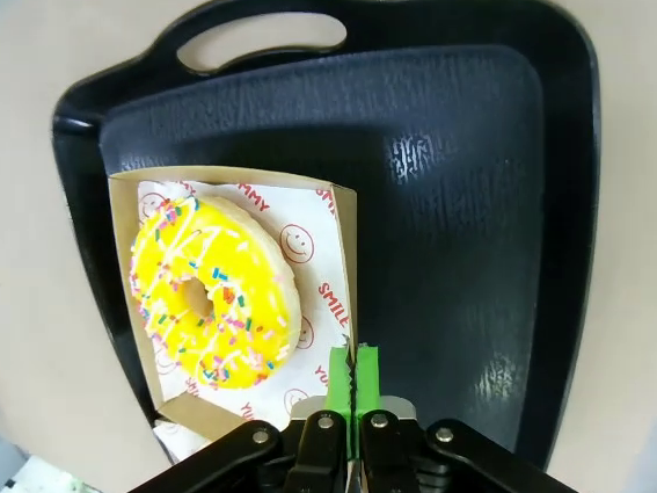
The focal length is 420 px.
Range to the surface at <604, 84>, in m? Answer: 0.147 metres
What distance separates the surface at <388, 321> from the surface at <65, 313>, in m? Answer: 0.278 metres
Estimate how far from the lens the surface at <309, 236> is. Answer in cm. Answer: 15.7 centimetres
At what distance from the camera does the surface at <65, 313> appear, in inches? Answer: 12.3 inches
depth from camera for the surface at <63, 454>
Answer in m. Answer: 0.467 metres
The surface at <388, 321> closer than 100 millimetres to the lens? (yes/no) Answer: no
